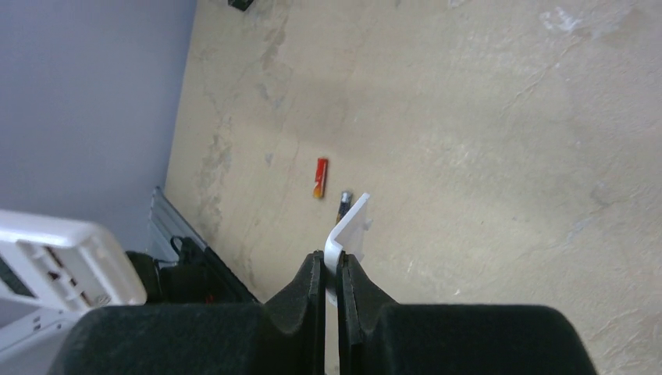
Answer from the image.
Input: Has point (x=357, y=91) got more than 10 in of space between it and the camera? True or false?
Output: True
Input: I want to know how far point (x=228, y=92) is from the camera.
Output: Estimated at 20.3 in.
Input: Estimate how far from the lens point (x=576, y=87) is.
Output: Looks like 8.2 in.
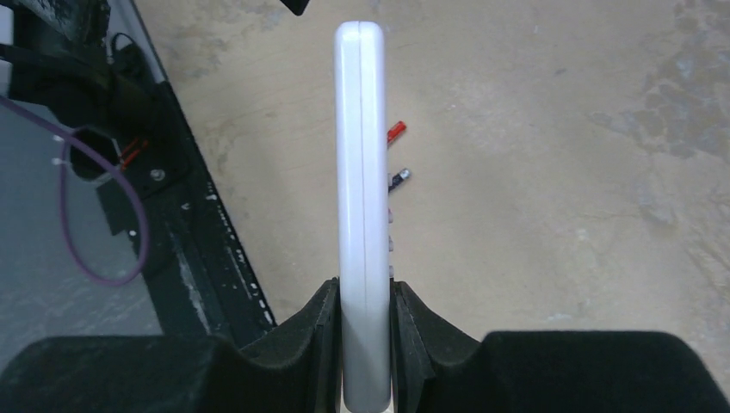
Input: Has point (x=506, y=288) got more than 32 in of space between it and the camera? True or false?
Output: False
Input: I want to know how far point (x=452, y=84) is from the camera.
Output: Estimated at 15.1 in.
Input: Estimate how far from the lens point (x=411, y=191) is.
Output: Looks like 14.6 in.
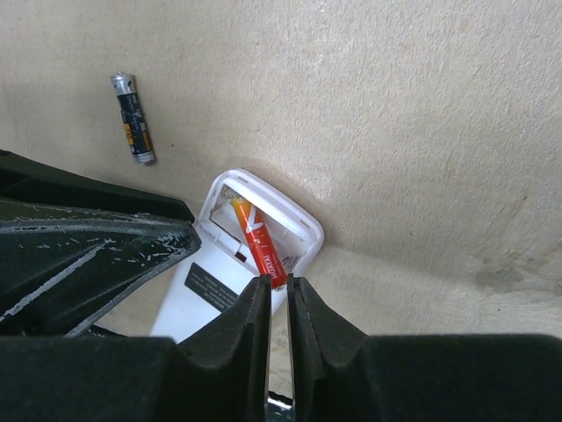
Input: Has point (x=15, y=317) got more than 2.2 in of space between it and the camera? True or false?
Output: True
Input: I want to know how far point (x=112, y=177) is from the camera.
Output: Estimated at 8.4 in.
Input: Estimate how far from the lens point (x=121, y=221) is.
Output: Looks like 5.5 in.
